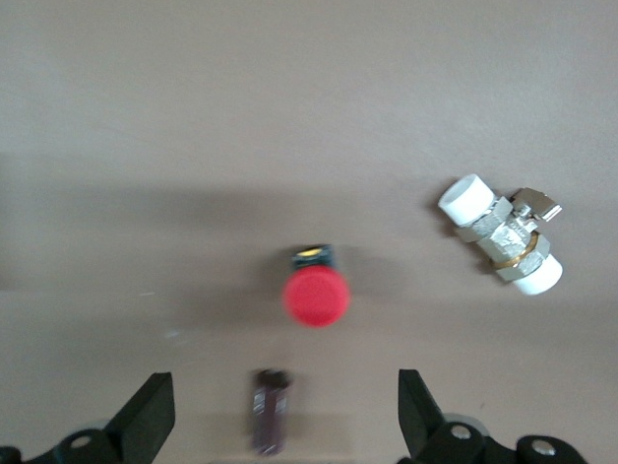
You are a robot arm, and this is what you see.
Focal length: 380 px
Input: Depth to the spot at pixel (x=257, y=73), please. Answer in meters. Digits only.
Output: 0.276
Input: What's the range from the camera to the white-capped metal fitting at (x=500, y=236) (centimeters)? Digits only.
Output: 25.8
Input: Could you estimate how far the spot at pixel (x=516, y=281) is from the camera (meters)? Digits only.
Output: 0.273
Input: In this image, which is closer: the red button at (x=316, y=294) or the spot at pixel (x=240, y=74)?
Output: red button at (x=316, y=294)
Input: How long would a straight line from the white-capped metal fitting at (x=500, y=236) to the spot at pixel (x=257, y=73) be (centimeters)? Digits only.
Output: 20.6
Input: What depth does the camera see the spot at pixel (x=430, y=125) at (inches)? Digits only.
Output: 11.0
